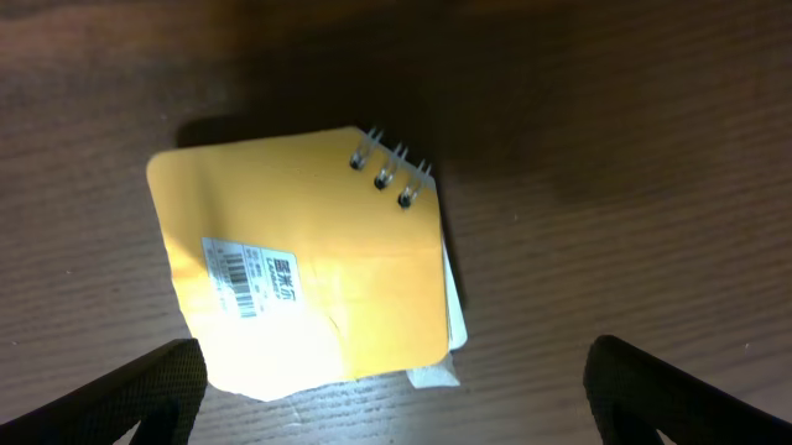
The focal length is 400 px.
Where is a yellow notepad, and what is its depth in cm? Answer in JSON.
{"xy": [306, 261], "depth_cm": 11.5}
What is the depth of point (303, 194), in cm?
11.2
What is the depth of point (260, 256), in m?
0.114
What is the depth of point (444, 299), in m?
0.125
